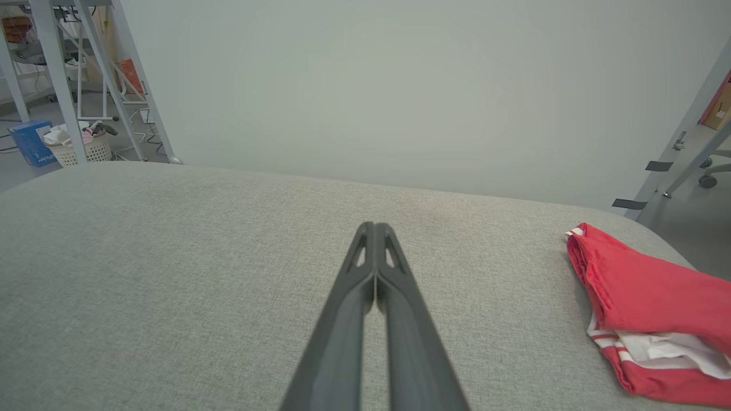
Work out how far pixel x=433, y=37 is from the camera's viewpoint. Roughly is fine. Tell me briefly.
Answer:
Pixel x=433, y=37 lies at roughly 51 centimeters from the camera.
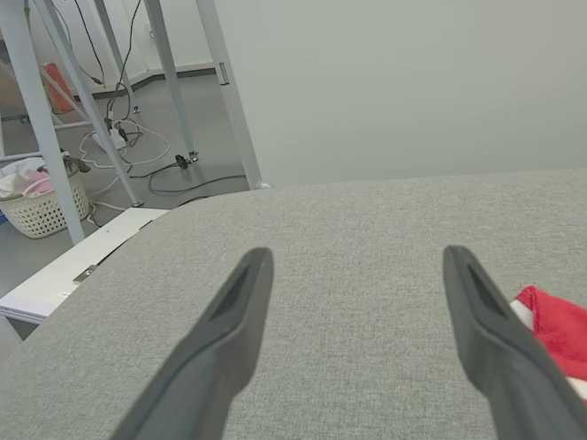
Work out how far pixel x=476, y=413 is from the camera's viewpoint. Roughly is fine. Tell me briefly.
Answer:
Pixel x=476, y=413 lies at roughly 21 centimeters from the camera.
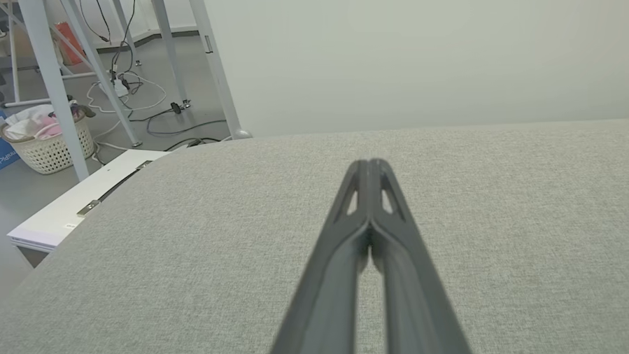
Work out how far pixel x=531, y=121 is from the camera's viewpoint. Roughly is fine. Tell me briefly.
Answer:
Pixel x=531, y=121 lies at roughly 63 centimeters from the camera.
